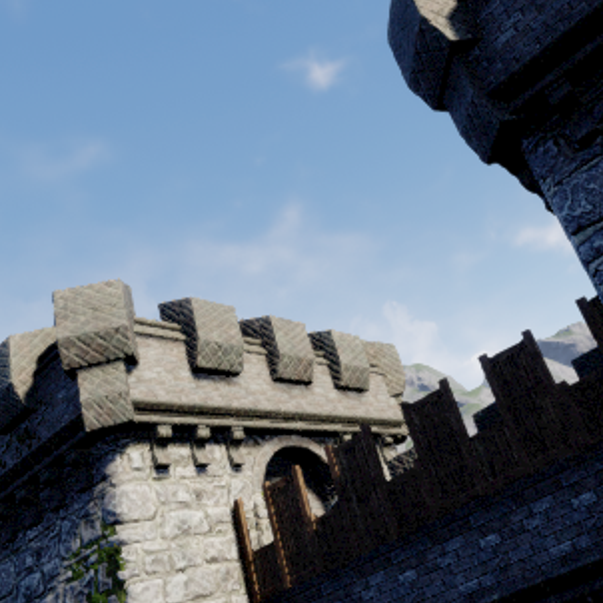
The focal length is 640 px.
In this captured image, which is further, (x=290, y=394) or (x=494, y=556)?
(x=290, y=394)

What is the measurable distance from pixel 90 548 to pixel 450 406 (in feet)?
25.6

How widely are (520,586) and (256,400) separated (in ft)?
27.4

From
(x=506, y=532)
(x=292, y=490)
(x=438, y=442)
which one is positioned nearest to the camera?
(x=506, y=532)

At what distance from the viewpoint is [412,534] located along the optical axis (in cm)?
1178

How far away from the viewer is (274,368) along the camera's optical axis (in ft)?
57.3

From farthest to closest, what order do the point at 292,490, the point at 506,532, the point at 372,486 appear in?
the point at 292,490 → the point at 372,486 → the point at 506,532

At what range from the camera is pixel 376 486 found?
483 inches

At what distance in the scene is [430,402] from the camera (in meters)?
11.8

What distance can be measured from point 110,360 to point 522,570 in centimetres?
915

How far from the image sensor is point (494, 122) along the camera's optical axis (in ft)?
27.6

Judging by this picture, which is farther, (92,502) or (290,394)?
(290,394)

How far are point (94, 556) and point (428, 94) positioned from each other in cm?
1090

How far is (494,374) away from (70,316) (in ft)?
29.2

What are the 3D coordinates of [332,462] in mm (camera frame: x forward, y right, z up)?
(13105, 728, -3274)

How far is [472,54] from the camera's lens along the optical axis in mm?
8876

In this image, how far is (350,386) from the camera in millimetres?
19307

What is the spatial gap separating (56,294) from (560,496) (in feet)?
36.0

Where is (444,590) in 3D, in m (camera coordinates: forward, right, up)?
(11.09, 2.59, -5.14)

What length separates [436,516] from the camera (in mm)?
11139

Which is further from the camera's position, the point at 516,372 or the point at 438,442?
the point at 438,442

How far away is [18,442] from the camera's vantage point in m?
15.7

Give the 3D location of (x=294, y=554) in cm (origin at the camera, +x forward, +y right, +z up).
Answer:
(1340, -3, -519)
